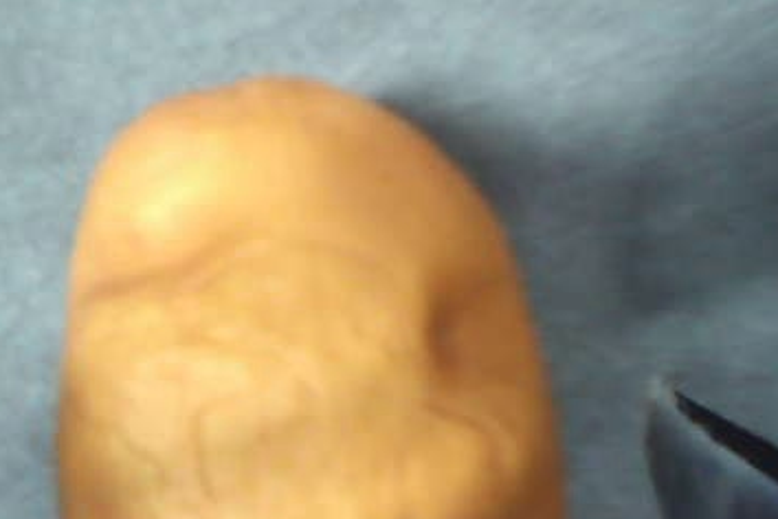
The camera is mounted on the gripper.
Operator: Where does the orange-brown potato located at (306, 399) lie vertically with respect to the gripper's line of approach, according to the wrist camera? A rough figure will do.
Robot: Up: 22 mm.
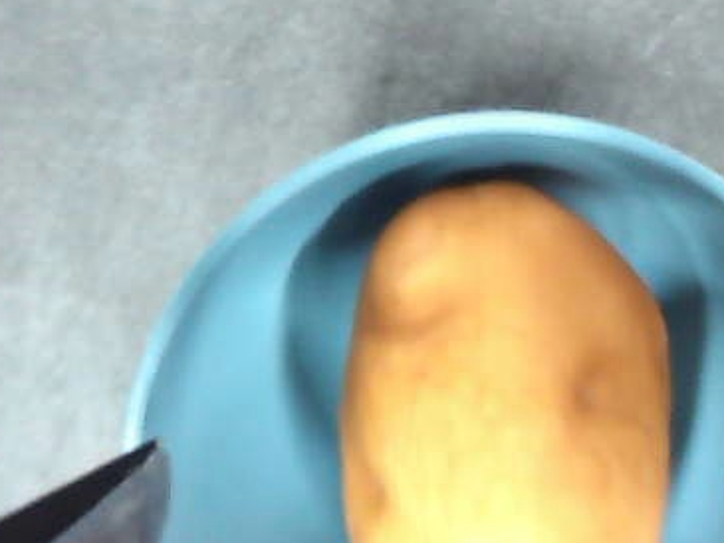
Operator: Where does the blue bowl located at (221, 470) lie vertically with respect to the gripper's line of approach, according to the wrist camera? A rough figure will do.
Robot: Down: 17 mm.
